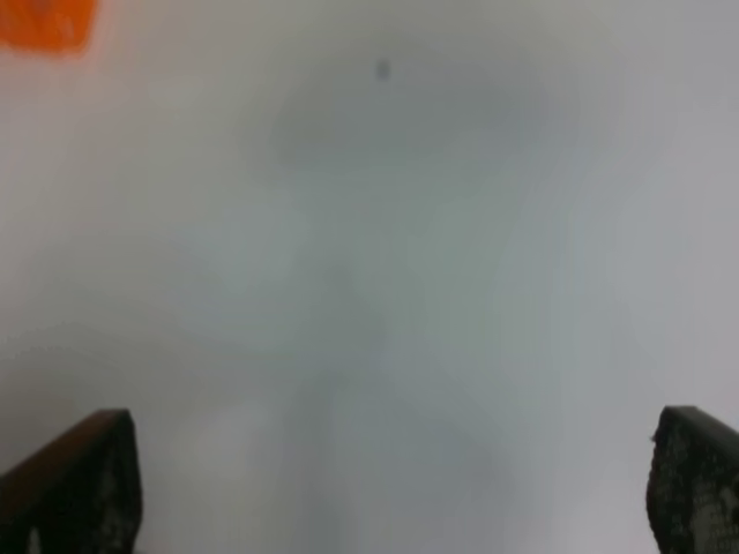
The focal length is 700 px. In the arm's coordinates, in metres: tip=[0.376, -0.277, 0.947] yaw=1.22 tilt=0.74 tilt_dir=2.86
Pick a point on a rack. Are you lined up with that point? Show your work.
Rack: at (47, 22)
Going straight down, the gripper lands at: (390, 500)
Gap right in the image ≈ -0.177 m
Gap up in the image ≈ 0.241 m
Image right, in the arm's axes = (cos(yaw), sin(yaw)) = (cos(1.22), sin(1.22)) = (0.344, 0.939)
Image up, in the arm's axes = (-sin(yaw), cos(yaw)) = (-0.939, 0.344)
Move = gap right × image right + gap up × image up = -0.177 × (0.344, 0.939) + 0.241 × (-0.939, 0.344) = (-0.287, -0.083) m
New position = tip + move = (0.376, -0.277) + (-0.287, -0.083) = (0.089, -0.360) m
Length of the move = √((-0.287)² + (-0.083)²) = 0.299 m
Lined up (within 0.02 m)? 0.299 ≥ 0.02, so no
